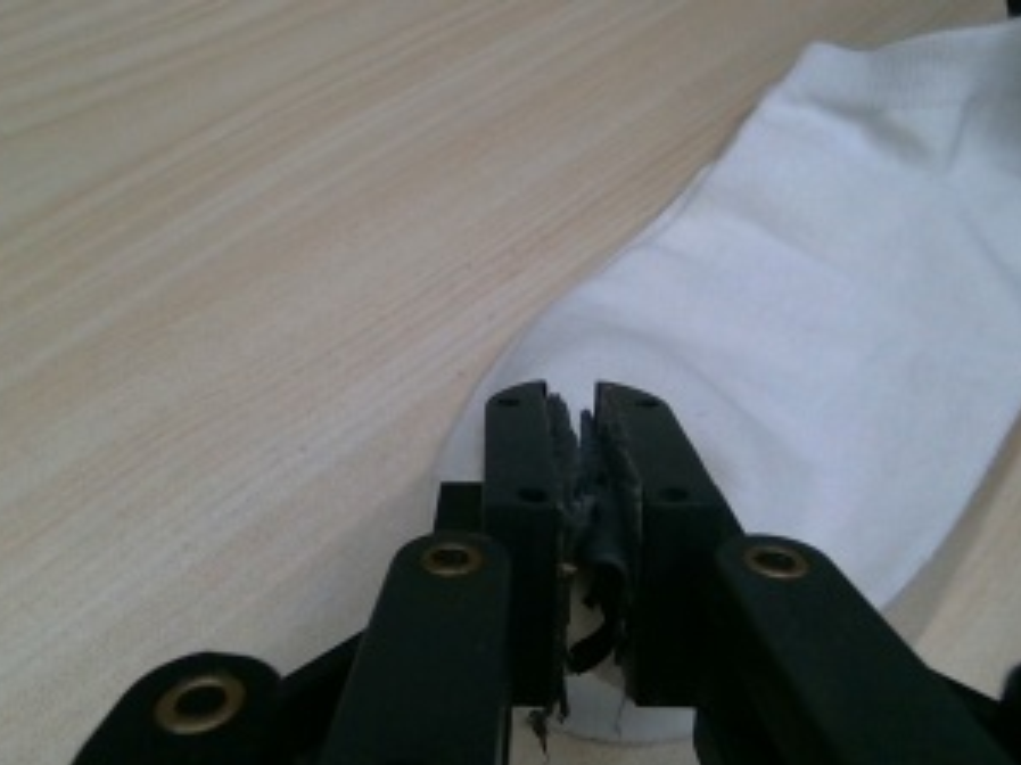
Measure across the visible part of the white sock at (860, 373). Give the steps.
True span: about 8.7 cm
Edge pixels: (681, 194), (976, 489)
Span in the image = sqrt((976 - 681)^2 + (489 - 194)^2) = 417 px
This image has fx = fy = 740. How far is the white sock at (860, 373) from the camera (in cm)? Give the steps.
Depth = focal length * true span / span in the image = 740 * 8.7 / 417 = 15.4 cm
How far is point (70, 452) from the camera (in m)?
0.134
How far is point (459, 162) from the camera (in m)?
0.182
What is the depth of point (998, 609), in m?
0.136
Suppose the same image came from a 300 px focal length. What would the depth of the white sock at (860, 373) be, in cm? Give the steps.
Depth = focal length * true span / span in the image = 300 * 8.7 / 417 = 6.3 cm
